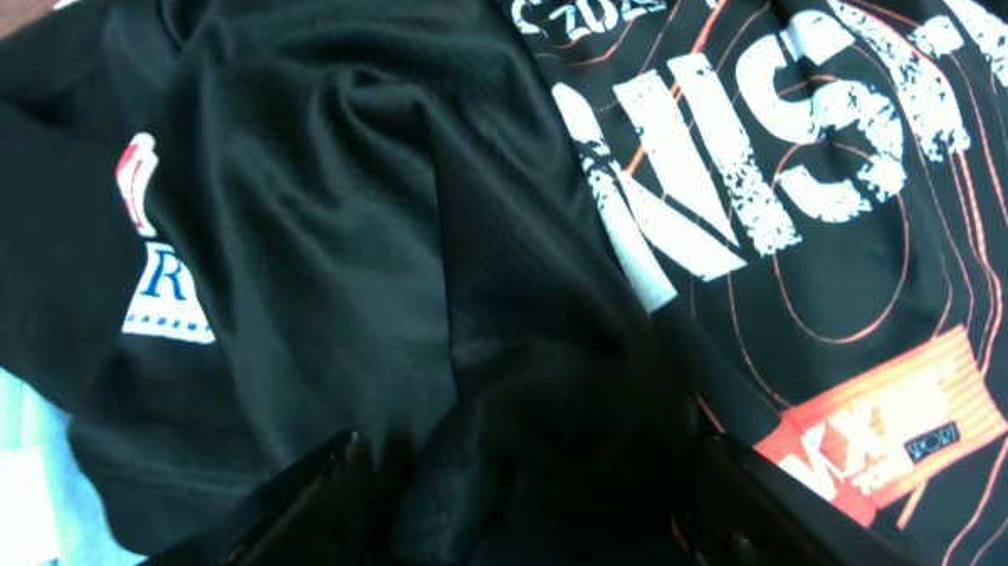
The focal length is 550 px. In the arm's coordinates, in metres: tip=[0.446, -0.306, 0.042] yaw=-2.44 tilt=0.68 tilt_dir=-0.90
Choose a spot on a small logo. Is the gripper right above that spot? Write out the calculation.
Small logo: pixel (938, 439)
Where the gripper would land: (530, 455)
Offset right in the image ≈ 0.085 m
Offset up in the image ≈ 0.003 m
Image right, in the arm's axes = (cos(yaw), sin(yaw)) = (cos(-2.44), sin(-2.44)) = (-0.764, -0.645)
Image up, in the arm's axes = (-sin(yaw), cos(yaw)) = (0.645, -0.764)
Move = offset right × image right + offset up × image up = 0.085 × (-0.764, -0.645) + 0.003 × (0.645, -0.764) = (-0.063, -0.057) m
New position = tip + move = (0.446, -0.306) + (-0.063, -0.057) = (0.383, -0.363) m
Length of the move = √((-0.063)² + (-0.057)²) = 0.085 m
Lined up (within 0.02 m)? 0.085 ≥ 0.02, so no
